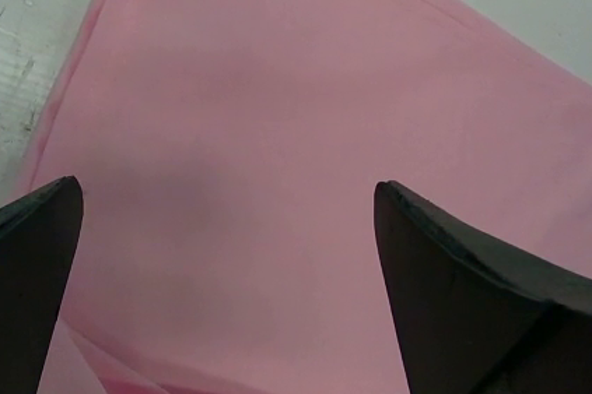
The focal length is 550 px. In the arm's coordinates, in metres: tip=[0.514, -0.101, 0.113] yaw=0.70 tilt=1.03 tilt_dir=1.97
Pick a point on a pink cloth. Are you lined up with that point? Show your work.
Pink cloth: pixel (265, 70)
Going straight down, the gripper lands at: (140, 180)
Gap right in the image ≈ 0.056 m
Gap up in the image ≈ 0.051 m
Image right, in the arm's axes = (cos(yaw), sin(yaw)) = (cos(0.70), sin(0.70)) = (0.765, 0.644)
Image up, in the arm's axes = (-sin(yaw), cos(yaw)) = (-0.644, 0.765)
Move = gap right × image right + gap up × image up = 0.056 × (0.765, 0.644) + 0.051 × (-0.644, 0.765) = (0.010, 0.075) m
Target = tip + move = (0.514, -0.101) + (0.010, 0.075) = (0.524, -0.026) m
Length of the move = √(0.010² + 0.075²) = 0.076 m
Lined up (within 0.02 m)? 0.076 ≥ 0.02, so no
